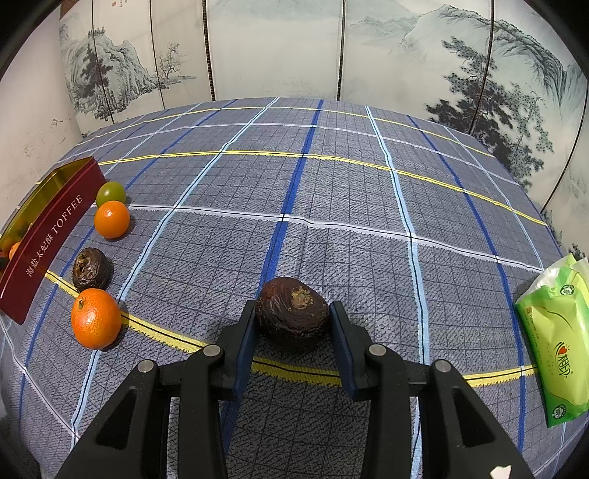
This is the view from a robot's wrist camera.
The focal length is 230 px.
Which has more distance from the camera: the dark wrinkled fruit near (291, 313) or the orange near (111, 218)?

orange

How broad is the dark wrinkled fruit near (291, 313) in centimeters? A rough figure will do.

4

